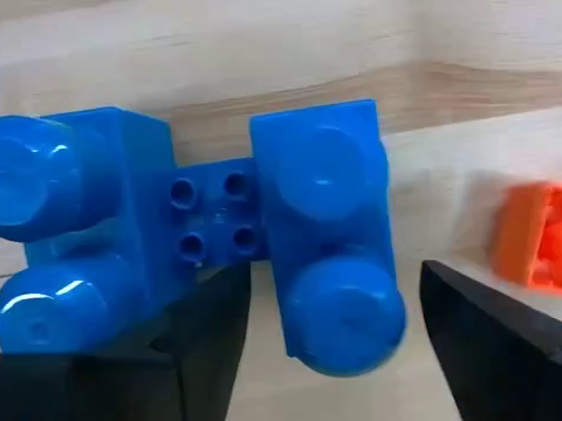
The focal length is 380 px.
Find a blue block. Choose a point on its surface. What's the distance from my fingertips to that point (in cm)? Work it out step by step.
Where the fingertips would meet: at (339, 280), depth ≈ 11.0 cm
Blue block: at (319, 152), depth ≈ 7.3 cm
Forward = object depth - fingertip depth = 7.3 - 11.0 = -3.7 cm
Right of the fingertips ≈ -0.7 cm
Down from the fingertips ≈ -3.1 cm
Total distance = √(forward² + right² + down²) = √((-3.7)² + (-0.7)² + (-3.1)²) = 4.9 cm
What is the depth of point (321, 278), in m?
0.07
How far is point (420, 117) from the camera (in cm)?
12.9
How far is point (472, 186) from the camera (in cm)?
13.2
